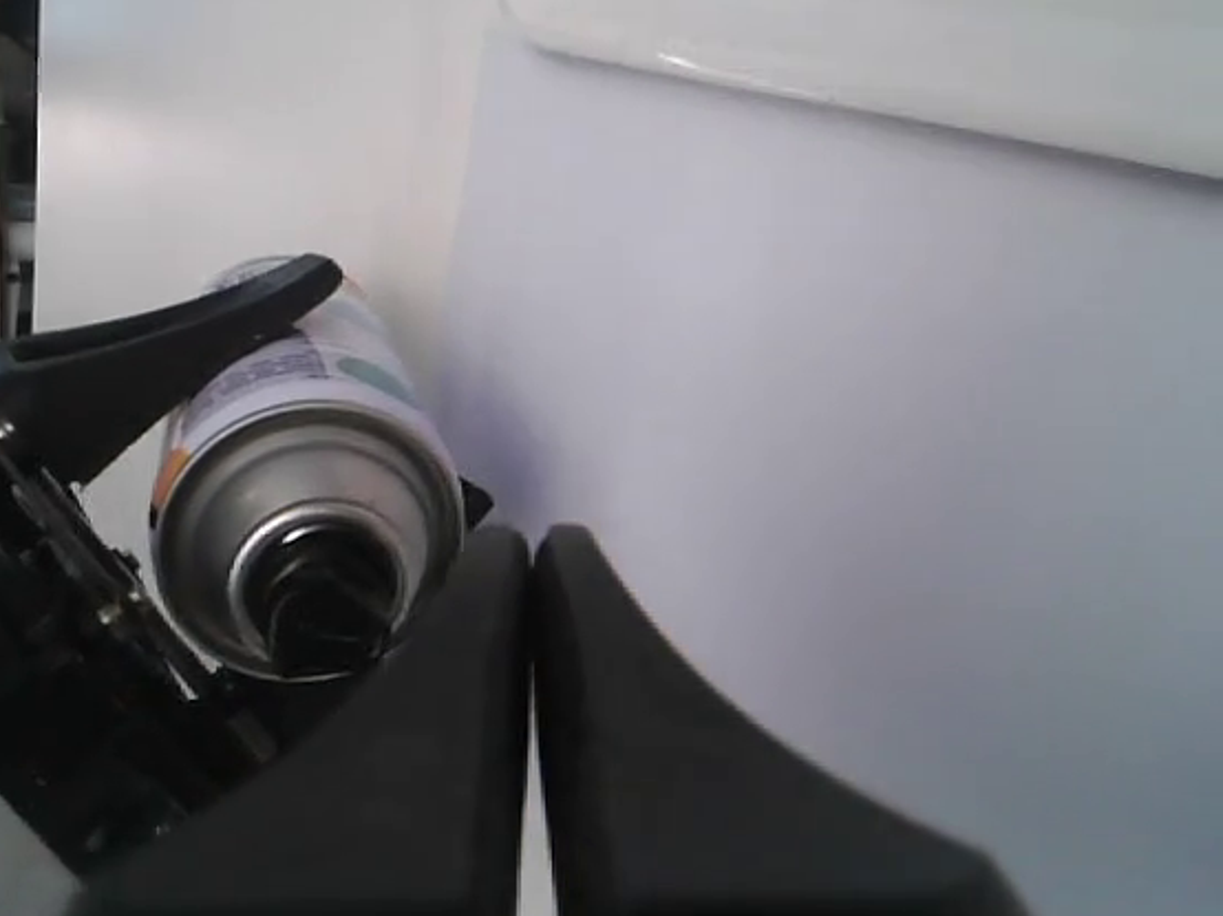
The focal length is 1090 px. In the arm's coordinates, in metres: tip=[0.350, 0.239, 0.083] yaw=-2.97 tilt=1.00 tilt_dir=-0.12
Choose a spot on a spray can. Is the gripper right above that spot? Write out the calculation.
Spray can: pixel (307, 493)
Where the gripper would land: (1038, 540)
Offset right in the picture ≈ -0.089 m
Offset up in the picture ≈ -0.001 m
Picture right, in the arm's axes = (cos(yaw), sin(yaw)) = (cos(-2.97), sin(-2.97)) = (-0.985, -0.171)
Picture up, in the arm's axes = (-sin(yaw), cos(yaw)) = (0.171, -0.985)
Move = offset right * picture right + offset up * picture up = -0.089 * (-0.985, -0.171) + (-0.001) * (0.171, -0.985) = (0.087, 0.016) m
Target = tip + move = (0.350, 0.239) + (0.087, 0.016) = (0.437, 0.255) m
Length of the move = sqrt(0.087^2 + 0.016^2) = 0.088 m
Lined up (within 0.02 m)? 0.088 >= 0.02, so no
